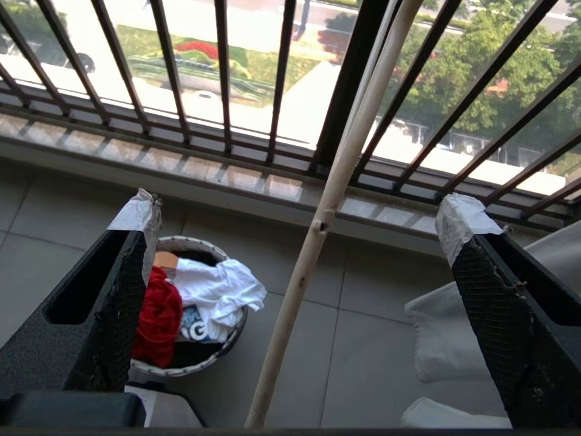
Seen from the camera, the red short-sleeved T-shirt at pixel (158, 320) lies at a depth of 898 millimeters.
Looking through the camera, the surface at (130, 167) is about 1196 millimeters away.
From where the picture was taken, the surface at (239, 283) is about 993 millimeters away.
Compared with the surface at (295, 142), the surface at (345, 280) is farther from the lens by 197 millimeters.
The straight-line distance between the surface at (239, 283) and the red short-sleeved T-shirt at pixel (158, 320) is 215 millimeters.
